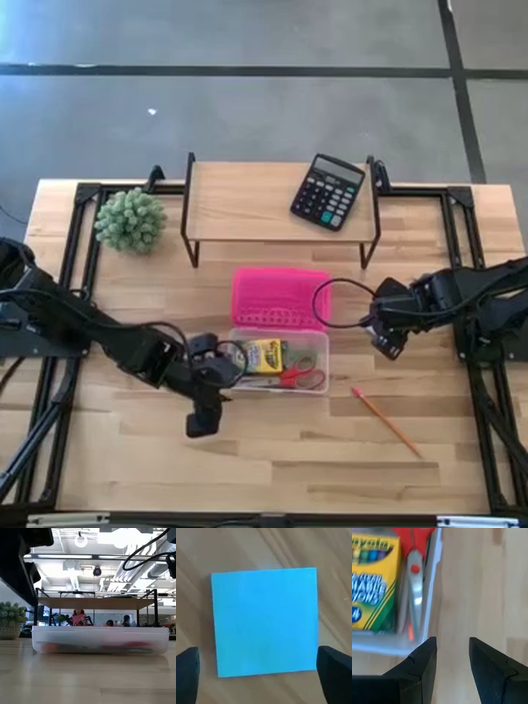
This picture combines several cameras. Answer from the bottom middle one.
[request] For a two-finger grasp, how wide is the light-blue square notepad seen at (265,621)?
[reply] about 77mm
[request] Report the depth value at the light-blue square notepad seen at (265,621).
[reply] about 186mm
